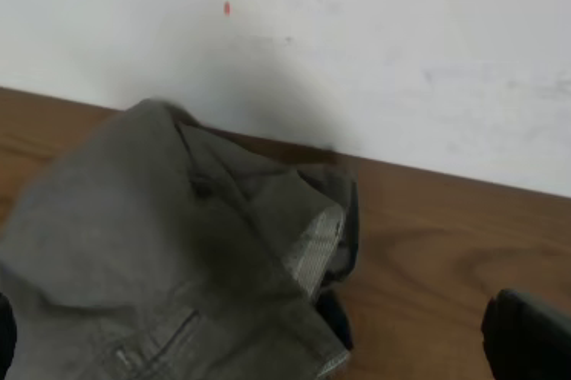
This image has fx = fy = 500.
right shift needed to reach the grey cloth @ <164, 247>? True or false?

false

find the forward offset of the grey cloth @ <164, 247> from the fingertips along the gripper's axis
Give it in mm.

238

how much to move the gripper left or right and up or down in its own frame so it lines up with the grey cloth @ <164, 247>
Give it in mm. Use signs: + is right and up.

[-67, -172]

